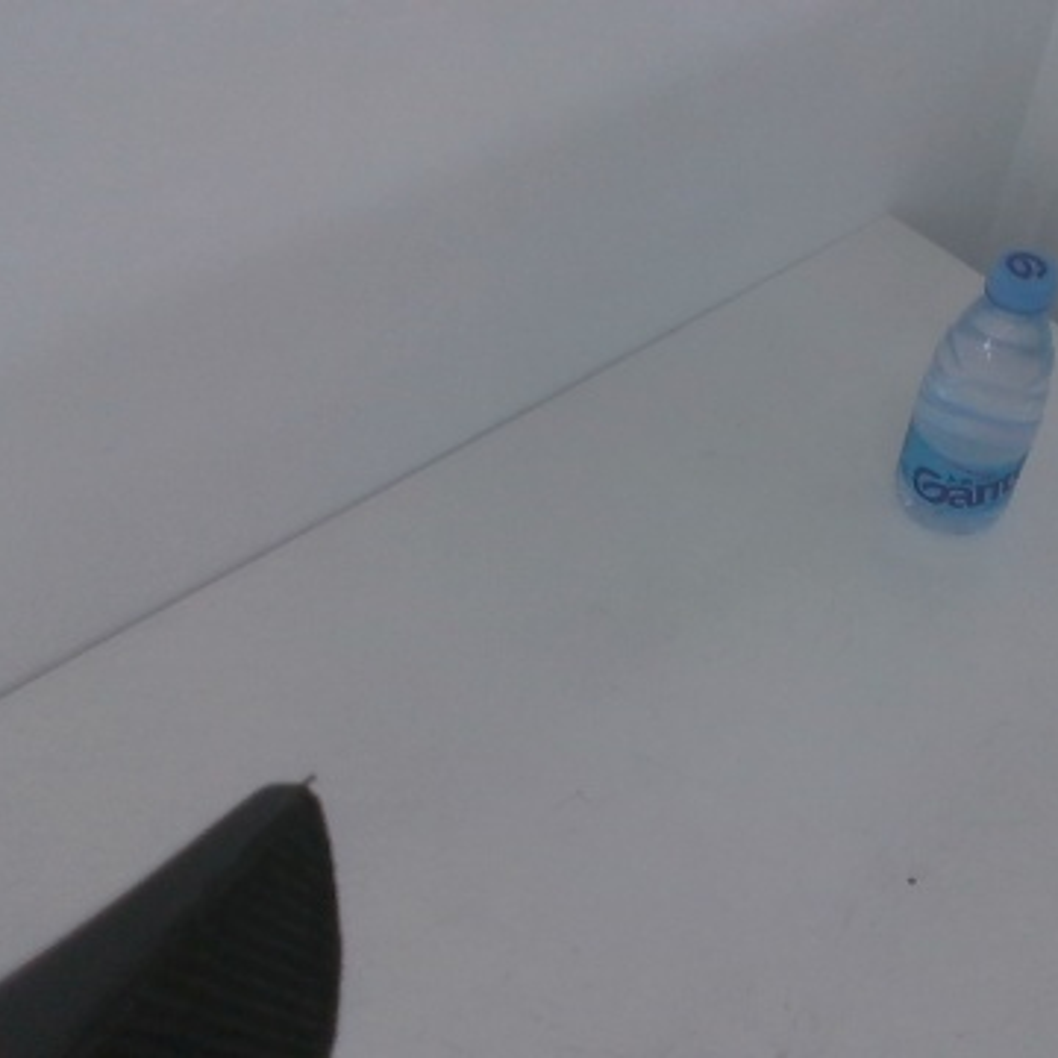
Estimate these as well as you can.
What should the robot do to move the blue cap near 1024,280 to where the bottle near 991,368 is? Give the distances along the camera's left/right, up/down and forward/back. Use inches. 0.5 to the left, 1.6 down and 0.5 forward
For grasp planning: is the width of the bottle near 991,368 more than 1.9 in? yes
